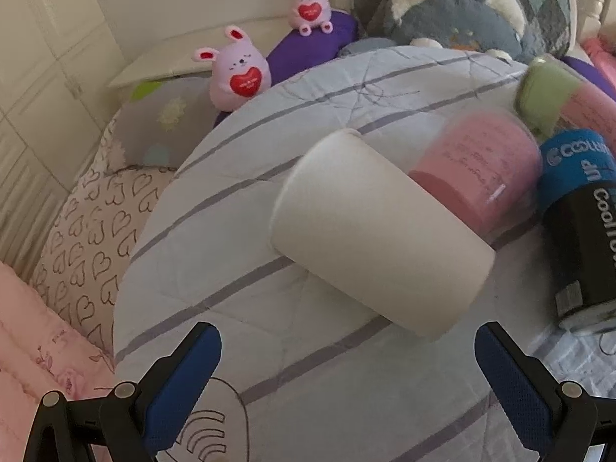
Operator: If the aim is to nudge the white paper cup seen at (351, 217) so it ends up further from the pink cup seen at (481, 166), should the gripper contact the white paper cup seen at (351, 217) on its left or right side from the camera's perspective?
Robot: right
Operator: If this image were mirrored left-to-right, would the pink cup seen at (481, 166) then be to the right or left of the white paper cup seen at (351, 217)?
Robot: left
